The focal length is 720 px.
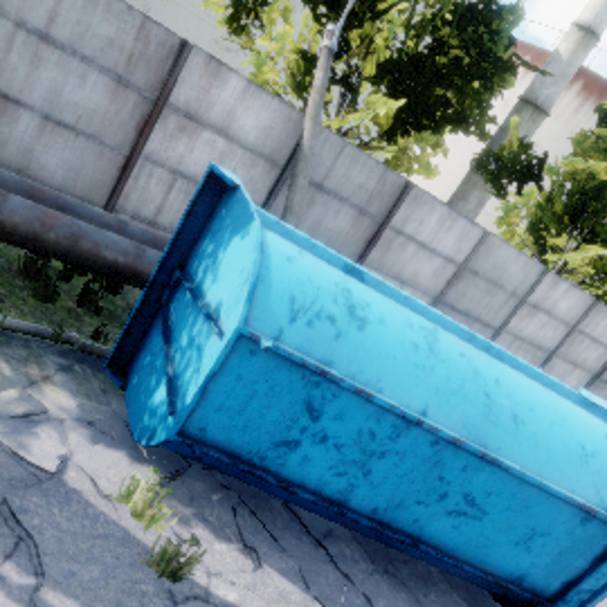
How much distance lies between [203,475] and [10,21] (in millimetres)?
6929

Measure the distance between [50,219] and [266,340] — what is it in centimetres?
390

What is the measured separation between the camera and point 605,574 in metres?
8.39

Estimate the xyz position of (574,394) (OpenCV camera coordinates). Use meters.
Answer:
(3.08, 1.15, 8.75)

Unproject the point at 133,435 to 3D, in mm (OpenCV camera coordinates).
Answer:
(-1920, 1492, 7800)

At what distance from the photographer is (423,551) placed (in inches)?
313

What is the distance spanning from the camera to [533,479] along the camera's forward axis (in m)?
7.70

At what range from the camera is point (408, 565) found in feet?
29.0

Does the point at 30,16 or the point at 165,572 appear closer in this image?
the point at 165,572

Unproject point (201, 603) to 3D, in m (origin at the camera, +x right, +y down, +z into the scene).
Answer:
(-0.89, 2.64, 5.88)

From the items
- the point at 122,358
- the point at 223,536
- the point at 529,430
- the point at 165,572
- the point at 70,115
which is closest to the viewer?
the point at 165,572

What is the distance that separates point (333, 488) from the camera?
24.8 feet

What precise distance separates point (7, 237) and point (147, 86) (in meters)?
4.16

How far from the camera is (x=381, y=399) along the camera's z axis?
7.08 meters

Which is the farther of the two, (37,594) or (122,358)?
(122,358)

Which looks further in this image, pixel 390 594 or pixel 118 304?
pixel 118 304

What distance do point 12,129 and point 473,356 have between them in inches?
299

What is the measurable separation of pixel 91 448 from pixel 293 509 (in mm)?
2570

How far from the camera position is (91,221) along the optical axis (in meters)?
10.3

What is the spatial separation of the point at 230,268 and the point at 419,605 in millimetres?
4467

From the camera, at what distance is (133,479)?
253 inches

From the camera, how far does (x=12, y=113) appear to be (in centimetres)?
1102

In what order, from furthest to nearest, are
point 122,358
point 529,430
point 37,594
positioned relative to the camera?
point 122,358, point 529,430, point 37,594
